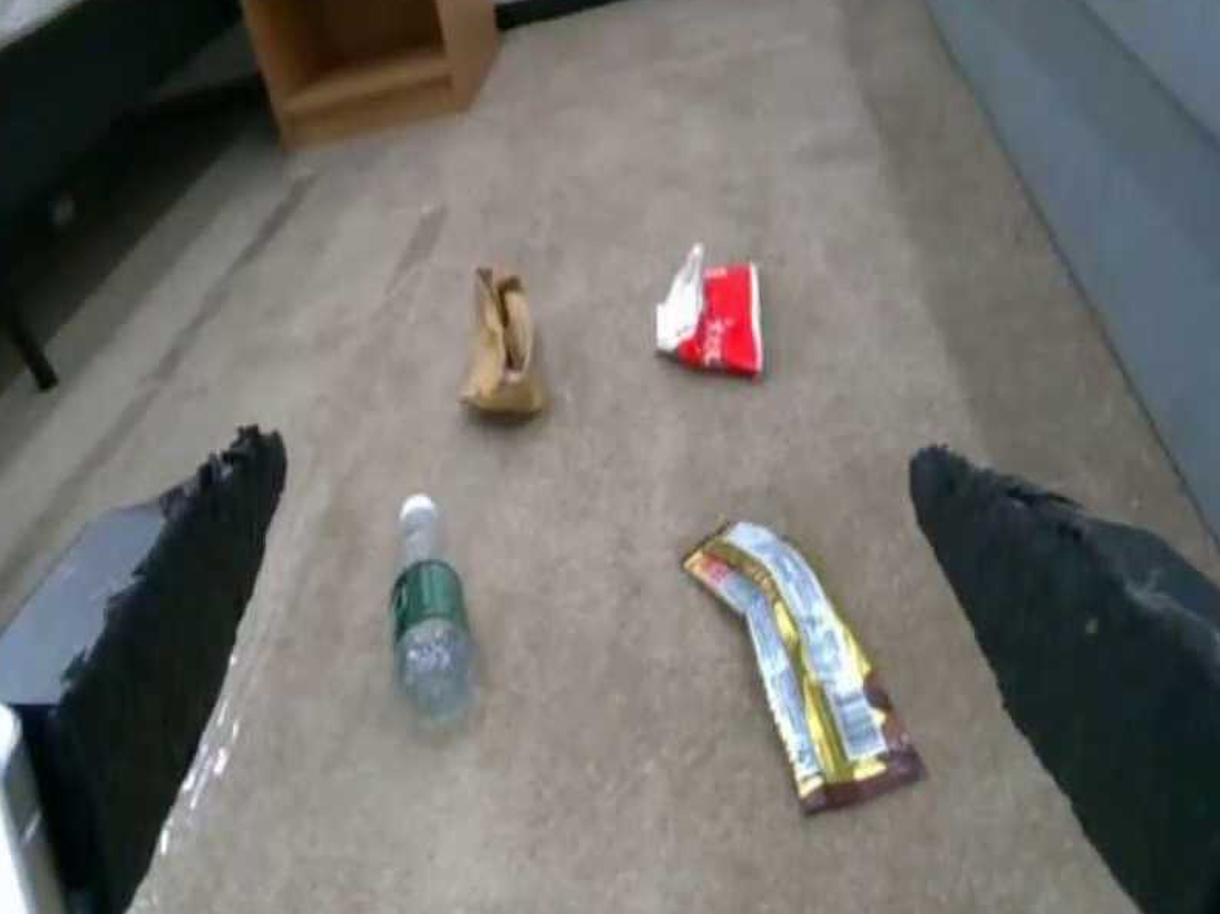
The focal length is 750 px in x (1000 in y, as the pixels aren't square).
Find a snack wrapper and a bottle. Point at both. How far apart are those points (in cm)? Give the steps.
Snack wrapper: at (805, 666), depth ~ 48.7 cm
Bottle: at (430, 630), depth ~ 53.4 cm
Difference across the image ~ 25.0 cm
Depth difference = 53.4 - 48.7 = 4.7 cm
Total distance = sqrt(difference across the image**2 + depth difference**2) = sqrt(25.0**2 + 4.7**2) = 25.4 cm
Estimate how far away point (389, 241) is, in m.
1.143
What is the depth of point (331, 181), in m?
1.379
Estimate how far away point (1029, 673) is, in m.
0.096
